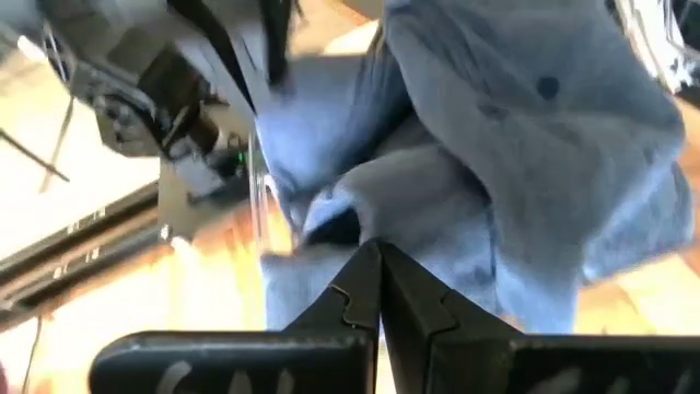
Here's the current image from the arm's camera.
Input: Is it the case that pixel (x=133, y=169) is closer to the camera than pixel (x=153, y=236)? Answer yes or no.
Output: no
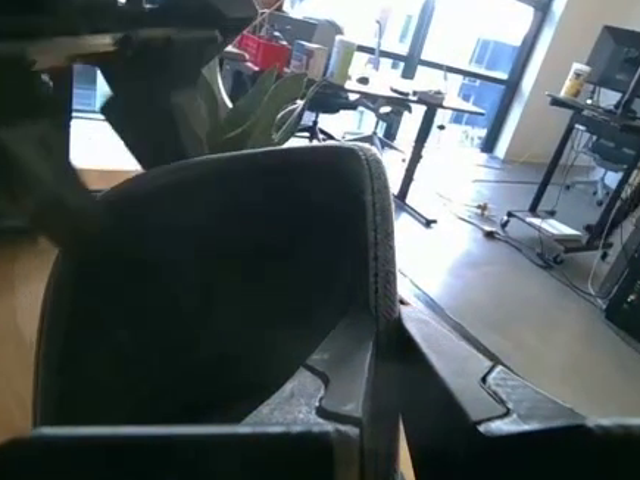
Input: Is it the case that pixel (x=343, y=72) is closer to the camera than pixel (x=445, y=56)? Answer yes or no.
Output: yes
